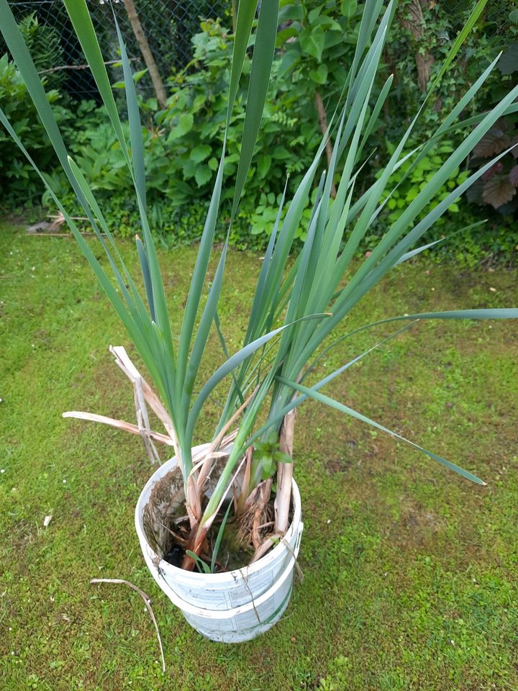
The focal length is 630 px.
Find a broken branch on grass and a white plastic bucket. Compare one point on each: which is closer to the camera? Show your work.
Broken branch on grass: at (145, 602), depth ~ 141.1 cm
White plastic bucket: at (230, 589), depth ~ 110.2 cm
Depths: 110.2 < 141.1
Closer: white plastic bucket
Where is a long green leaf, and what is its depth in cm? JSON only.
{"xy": [380, 427], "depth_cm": 88.1}
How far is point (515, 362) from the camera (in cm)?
184.4
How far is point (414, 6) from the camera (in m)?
2.032
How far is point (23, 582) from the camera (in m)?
1.471
